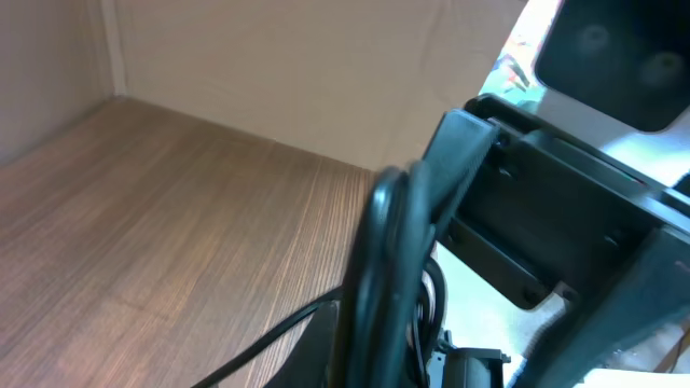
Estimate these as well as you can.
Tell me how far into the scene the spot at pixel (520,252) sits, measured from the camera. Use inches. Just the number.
5
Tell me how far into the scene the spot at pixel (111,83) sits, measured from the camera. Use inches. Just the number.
32
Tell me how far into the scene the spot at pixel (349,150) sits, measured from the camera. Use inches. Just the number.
33
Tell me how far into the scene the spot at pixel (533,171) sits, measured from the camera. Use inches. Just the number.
5
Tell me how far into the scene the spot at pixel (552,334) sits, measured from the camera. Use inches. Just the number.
4
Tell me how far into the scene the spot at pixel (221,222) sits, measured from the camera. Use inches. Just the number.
25
